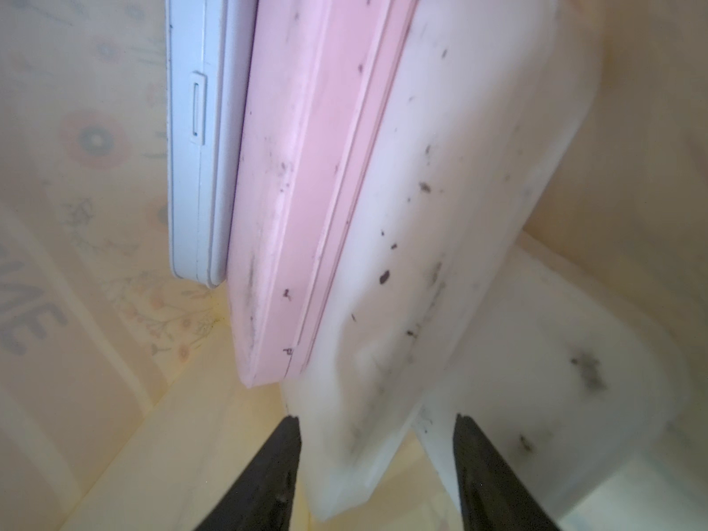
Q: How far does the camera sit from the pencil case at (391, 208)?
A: 9.4 centimetres
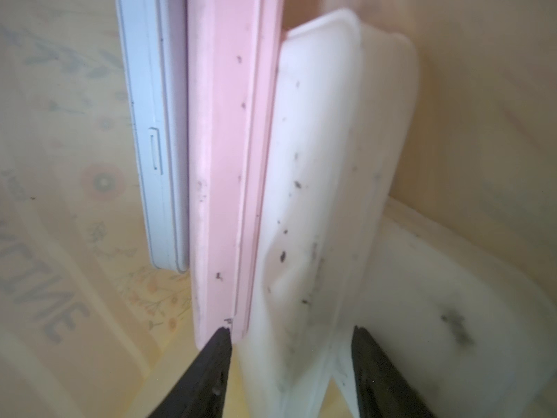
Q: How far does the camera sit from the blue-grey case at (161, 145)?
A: 13.0 centimetres
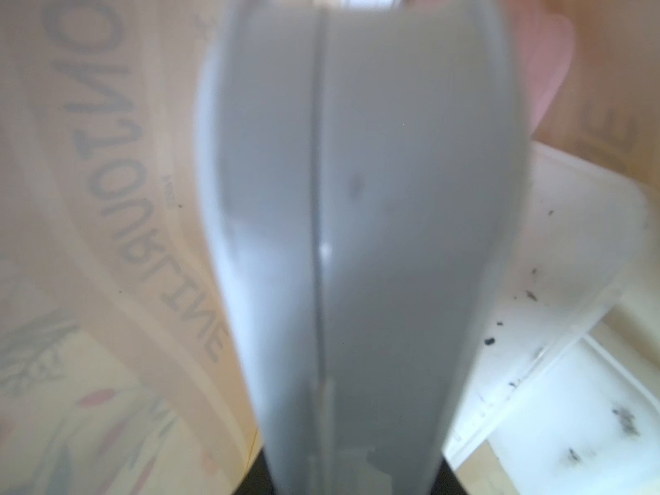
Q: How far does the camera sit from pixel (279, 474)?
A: 6.2 centimetres
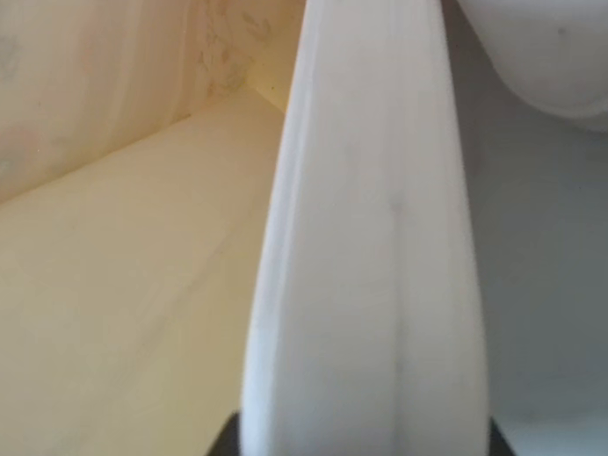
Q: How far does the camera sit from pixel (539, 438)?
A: 11.0 centimetres
